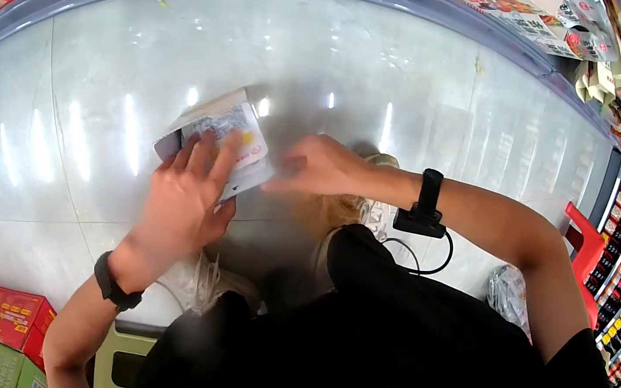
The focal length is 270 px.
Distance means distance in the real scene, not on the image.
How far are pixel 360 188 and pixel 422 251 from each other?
44.6cm

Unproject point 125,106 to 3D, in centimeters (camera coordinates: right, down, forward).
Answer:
(-28.1, -13.4, 32.3)

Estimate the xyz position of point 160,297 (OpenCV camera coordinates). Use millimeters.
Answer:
(-352, 246, 527)

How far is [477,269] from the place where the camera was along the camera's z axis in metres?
0.811

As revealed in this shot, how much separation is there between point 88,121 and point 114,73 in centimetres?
9.2

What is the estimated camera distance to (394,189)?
0.902ft

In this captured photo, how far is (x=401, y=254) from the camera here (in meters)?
0.623

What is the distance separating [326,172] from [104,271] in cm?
26.8

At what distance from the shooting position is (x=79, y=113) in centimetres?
29.9

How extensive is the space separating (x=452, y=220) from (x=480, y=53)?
0.425 metres

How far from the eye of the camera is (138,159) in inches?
14.38

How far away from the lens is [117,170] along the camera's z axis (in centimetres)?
36.1

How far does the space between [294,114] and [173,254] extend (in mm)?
267

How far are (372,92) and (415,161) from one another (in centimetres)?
16.8

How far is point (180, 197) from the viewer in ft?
0.761

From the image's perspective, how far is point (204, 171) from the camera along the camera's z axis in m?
0.248

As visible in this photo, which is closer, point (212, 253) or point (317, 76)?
point (317, 76)

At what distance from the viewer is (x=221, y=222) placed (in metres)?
0.283

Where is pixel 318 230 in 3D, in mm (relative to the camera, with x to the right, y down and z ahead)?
(10, 46, 336)

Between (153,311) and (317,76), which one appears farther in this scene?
(153,311)
